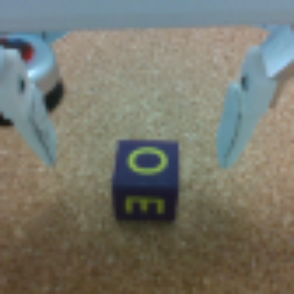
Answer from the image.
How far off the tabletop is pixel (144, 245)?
0 mm
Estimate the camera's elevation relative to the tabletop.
188 mm
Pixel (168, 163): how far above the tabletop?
35 mm
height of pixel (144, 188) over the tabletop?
32 mm
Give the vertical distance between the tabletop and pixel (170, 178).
34 mm
